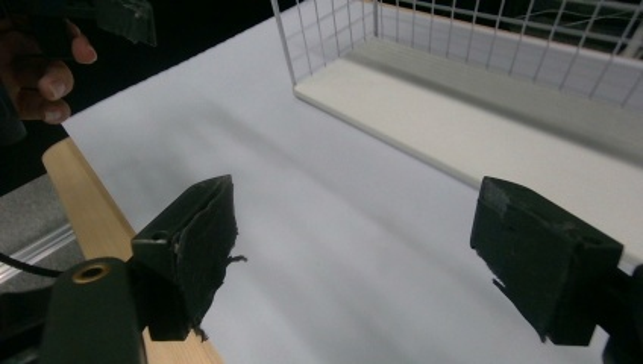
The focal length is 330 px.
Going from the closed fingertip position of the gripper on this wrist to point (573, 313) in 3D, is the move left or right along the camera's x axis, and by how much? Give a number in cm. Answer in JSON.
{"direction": "right", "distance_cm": 4.2}

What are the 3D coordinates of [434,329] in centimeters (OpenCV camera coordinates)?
(7.3, 9.5, 21.0)

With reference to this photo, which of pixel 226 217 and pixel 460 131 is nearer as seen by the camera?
pixel 226 217

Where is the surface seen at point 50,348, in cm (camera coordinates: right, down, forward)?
(-3.7, 2.3, 4.5)

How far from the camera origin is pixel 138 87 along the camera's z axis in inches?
19.24

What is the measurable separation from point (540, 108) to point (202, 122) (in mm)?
366

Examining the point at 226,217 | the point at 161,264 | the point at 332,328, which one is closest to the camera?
the point at 161,264

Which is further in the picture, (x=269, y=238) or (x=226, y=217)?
(x=269, y=238)

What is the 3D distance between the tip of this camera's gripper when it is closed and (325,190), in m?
0.190

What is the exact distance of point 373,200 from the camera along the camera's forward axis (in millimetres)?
286

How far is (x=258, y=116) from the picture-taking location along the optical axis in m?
0.394

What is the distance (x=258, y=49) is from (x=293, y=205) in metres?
0.323

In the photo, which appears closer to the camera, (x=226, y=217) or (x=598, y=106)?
(x=226, y=217)

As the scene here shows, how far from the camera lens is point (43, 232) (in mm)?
1182

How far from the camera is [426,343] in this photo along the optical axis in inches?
8.09

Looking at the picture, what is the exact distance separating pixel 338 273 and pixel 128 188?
0.243m

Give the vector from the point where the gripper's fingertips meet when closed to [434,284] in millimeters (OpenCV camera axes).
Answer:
(70, 65, 117)

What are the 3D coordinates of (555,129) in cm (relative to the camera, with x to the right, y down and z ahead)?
(20.8, -4.6, 29.0)

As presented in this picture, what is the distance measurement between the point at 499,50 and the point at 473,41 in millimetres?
39

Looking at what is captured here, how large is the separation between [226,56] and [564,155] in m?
0.457

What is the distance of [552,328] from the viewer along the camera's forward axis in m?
0.068

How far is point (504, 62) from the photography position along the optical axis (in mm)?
385

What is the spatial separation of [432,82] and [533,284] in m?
0.329

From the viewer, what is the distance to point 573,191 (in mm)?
247

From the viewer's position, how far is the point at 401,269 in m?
0.240

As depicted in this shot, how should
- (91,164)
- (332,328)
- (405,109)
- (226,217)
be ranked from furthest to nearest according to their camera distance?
(91,164) → (405,109) → (332,328) → (226,217)

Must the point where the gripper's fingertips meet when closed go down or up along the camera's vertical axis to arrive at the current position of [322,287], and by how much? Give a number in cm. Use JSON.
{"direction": "down", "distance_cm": 7.1}
